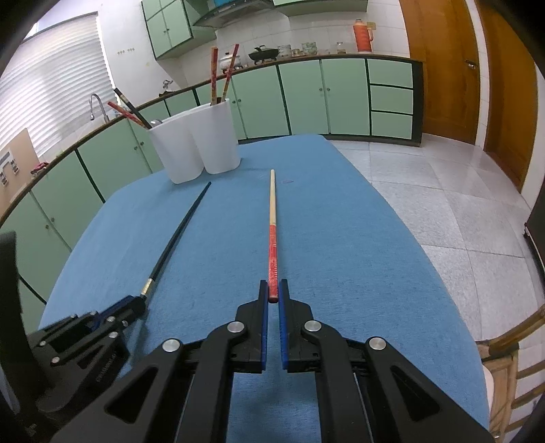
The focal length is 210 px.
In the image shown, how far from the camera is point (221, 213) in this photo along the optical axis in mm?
263

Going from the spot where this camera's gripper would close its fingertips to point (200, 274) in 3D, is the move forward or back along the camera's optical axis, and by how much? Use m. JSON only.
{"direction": "forward", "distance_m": 0.065}

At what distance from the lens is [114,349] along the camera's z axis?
0.287ft

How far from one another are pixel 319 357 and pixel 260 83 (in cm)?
201.0

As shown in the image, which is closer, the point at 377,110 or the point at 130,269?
the point at 130,269

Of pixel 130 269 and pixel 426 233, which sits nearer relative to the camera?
pixel 130 269

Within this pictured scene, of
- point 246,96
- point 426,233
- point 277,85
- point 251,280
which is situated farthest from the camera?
point 246,96

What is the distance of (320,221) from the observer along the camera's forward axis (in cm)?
21.6

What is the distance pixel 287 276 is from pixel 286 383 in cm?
8.8

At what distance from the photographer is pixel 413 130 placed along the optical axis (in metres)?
1.318

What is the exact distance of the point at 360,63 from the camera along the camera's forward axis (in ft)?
3.655

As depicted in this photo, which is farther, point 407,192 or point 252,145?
point 407,192

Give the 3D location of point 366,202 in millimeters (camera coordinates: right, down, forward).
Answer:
(109, -34, 224)

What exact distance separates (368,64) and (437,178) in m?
1.001

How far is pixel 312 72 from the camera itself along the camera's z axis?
4.299 ft

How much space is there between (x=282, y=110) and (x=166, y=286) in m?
1.883

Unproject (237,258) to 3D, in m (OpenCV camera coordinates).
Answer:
(-0.034, 0.025, 0.201)

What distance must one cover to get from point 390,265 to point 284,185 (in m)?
0.178

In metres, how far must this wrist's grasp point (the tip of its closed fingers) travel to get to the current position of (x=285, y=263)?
0.057

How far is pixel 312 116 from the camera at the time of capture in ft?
5.286

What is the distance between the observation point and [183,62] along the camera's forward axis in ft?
6.361

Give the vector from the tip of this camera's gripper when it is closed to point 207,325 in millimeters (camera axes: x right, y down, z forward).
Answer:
(-54, 39, 23)

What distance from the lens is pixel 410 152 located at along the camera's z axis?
1.351m

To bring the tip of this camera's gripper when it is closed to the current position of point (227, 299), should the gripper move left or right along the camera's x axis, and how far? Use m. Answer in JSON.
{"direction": "left", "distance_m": 0.040}

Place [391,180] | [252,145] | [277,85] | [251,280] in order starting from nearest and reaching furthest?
[251,280] < [252,145] < [391,180] < [277,85]

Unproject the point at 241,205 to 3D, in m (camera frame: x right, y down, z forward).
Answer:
(-0.040, -0.034, 0.266)

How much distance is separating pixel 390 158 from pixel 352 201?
1424mm
